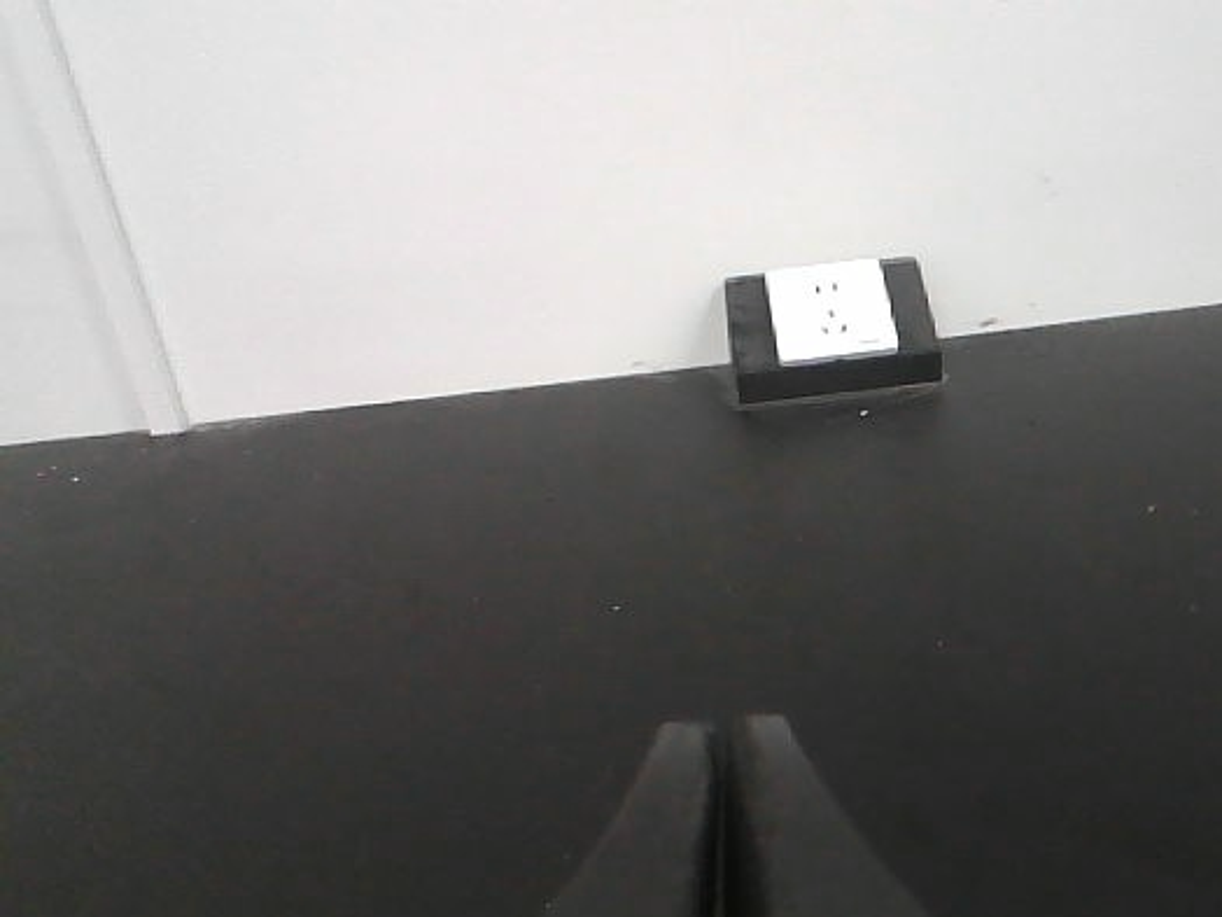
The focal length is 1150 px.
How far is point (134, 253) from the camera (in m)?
0.829
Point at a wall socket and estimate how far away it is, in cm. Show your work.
Pixel: (831, 309)
Edges: (772, 319), (890, 304)
Size in pixels = √((890 - 772)² + (319 - 304)²) = 119 px
Real size ≈ 8.6 cm
Depth = focal length · real size / size in pixels = 1150 · 8.6 / 119 = 83.1 cm
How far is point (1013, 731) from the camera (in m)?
0.471
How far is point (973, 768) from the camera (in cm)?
45.4
